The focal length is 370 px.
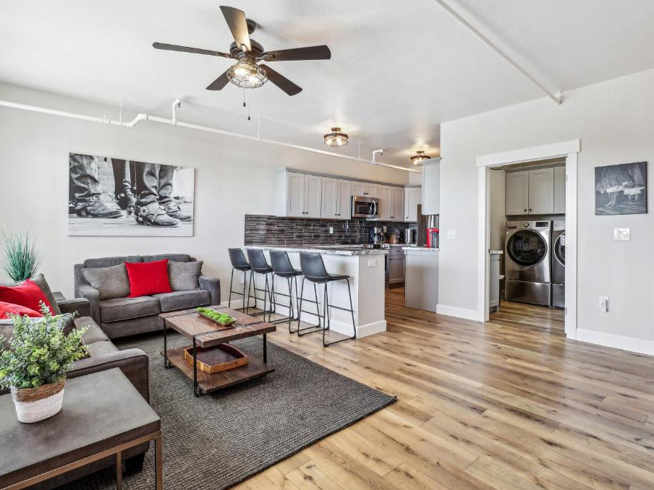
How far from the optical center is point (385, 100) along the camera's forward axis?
439 cm

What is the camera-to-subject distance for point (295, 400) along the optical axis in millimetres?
2549

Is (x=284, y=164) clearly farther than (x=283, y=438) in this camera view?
Yes

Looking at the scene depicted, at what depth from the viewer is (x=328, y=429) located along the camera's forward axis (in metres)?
2.18

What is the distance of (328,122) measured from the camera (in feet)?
17.5

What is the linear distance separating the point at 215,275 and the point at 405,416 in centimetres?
401

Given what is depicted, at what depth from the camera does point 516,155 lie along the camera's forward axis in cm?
451

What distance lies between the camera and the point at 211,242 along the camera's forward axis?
5.55m

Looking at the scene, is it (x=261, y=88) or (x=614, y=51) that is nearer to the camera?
(x=614, y=51)

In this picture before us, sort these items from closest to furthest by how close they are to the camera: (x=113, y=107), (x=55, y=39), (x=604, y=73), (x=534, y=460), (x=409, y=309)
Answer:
(x=534, y=460)
(x=55, y=39)
(x=604, y=73)
(x=113, y=107)
(x=409, y=309)

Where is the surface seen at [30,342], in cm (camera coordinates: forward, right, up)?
(128, -104, -34)

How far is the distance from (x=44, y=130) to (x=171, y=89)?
1.54 m

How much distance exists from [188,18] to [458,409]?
341 cm

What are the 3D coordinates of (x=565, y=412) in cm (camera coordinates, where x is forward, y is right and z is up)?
(244, 156, -110)

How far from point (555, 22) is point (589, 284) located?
269 centimetres

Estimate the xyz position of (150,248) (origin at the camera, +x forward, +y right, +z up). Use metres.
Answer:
(4.97, -2.41, -0.04)

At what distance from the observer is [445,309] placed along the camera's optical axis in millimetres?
5248

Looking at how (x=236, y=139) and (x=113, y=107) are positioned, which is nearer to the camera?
(x=113, y=107)

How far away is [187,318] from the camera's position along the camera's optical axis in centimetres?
310

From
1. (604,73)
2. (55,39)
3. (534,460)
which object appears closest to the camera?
(534,460)

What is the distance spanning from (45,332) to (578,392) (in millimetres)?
3295

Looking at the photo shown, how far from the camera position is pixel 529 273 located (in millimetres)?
6079

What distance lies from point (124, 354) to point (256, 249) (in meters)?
3.08
